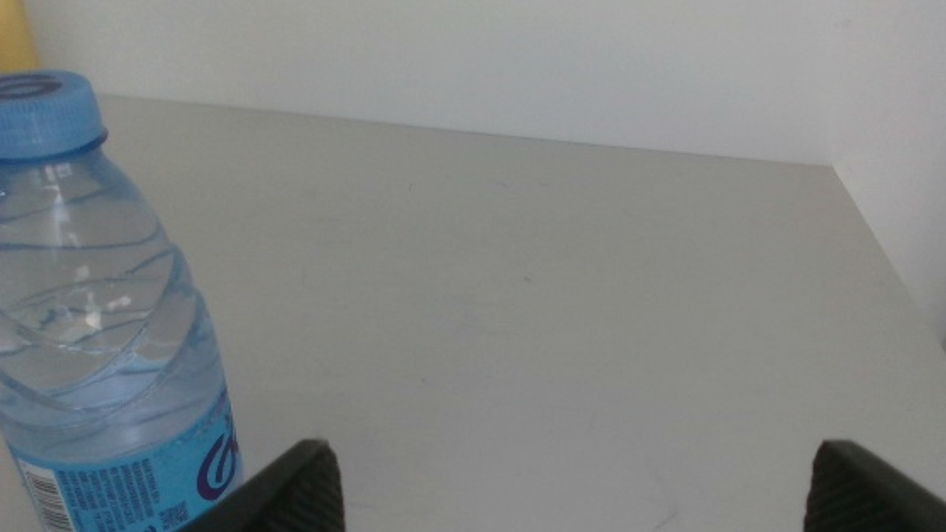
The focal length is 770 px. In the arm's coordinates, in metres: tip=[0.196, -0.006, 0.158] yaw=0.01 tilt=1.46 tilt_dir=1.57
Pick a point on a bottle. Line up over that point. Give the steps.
Bottle: at (114, 413)
Going straight down, the gripper lands: below the image
Error right in the image ~ -0.121 m
Error up in the image ~ 0.083 m
Image right, in the arm's axes = (cos(yaw), sin(yaw)) = (cos(0.01), sin(0.01)) = (1.000, 0.010)
Image up, in the arm's axes = (-sin(yaw), cos(yaw)) = (-0.010, 1.000)
Move = error right * image right + error up * image up = -0.121 * (1.000, 0.010) + 0.083 * (-0.010, 1.000) = (-0.122, 0.082) m
Goal = tip + move = (0.196, -0.006) + (-0.122, 0.082) = (0.074, 0.076) m
Length of the move = sqrt((-0.122)**2 + 0.082**2) = 0.147 m
Already lined up (within 0.02 m)? 0.147 >= 0.02, so no
